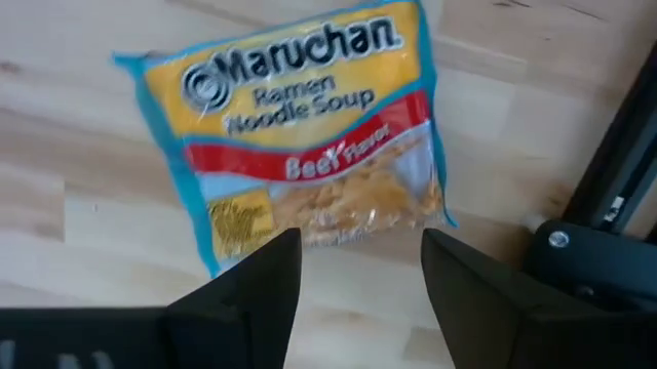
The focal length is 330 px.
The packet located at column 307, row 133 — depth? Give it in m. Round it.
0.15 metres
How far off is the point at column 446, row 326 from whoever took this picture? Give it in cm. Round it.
9 centimetres
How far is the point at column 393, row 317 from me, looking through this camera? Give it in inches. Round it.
9 inches
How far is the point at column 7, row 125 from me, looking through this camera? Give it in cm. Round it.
19 centimetres
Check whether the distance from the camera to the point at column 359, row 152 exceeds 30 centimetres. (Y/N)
N
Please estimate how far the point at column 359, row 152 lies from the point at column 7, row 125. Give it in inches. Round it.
8 inches
